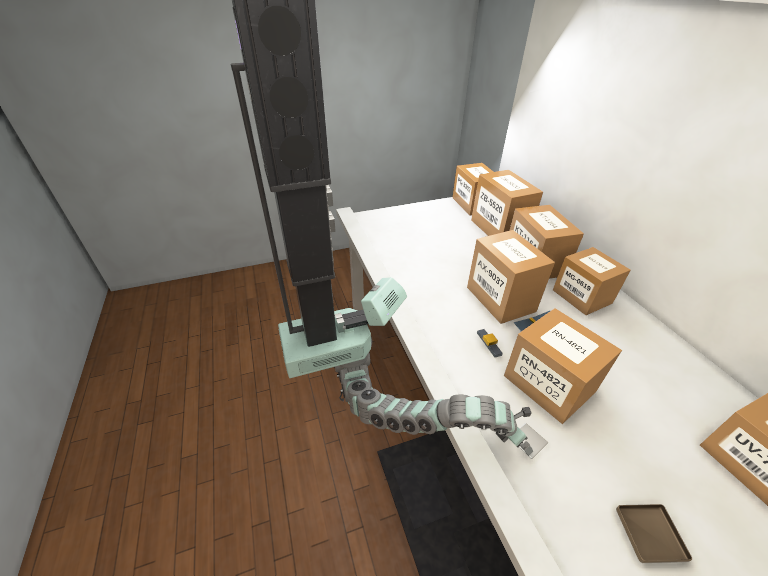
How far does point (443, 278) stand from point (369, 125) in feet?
5.768

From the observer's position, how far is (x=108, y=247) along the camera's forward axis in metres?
3.092

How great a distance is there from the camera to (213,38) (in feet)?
8.180

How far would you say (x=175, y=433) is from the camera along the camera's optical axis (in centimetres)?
232.6

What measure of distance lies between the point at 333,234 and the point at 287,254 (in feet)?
8.825

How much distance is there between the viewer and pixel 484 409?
1.136 m

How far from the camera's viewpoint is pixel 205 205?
3.142 meters

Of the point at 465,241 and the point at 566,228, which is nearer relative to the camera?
the point at 566,228

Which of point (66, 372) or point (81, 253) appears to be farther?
point (81, 253)

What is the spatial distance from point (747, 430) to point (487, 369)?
839 mm

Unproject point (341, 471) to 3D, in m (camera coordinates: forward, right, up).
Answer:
(2.160, -0.242, -1.045)

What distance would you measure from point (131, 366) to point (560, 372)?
9.188 ft

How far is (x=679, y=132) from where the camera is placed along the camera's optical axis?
63.20 inches

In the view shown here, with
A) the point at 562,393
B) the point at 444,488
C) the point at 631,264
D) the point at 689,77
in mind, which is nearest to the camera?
the point at 562,393

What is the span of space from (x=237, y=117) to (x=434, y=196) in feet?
6.336

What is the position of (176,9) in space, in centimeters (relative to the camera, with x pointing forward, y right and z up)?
(234.7, -128.4, 172.4)

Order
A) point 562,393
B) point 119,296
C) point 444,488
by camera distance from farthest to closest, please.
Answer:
1. point 119,296
2. point 444,488
3. point 562,393

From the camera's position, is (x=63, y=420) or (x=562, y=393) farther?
(x=63, y=420)

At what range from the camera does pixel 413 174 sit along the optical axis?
3.610 metres

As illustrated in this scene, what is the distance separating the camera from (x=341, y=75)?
288.1cm

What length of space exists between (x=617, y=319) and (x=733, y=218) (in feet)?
2.018

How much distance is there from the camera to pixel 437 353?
1.694m

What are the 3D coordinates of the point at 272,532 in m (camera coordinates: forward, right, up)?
(1.924, -0.566, -1.240)
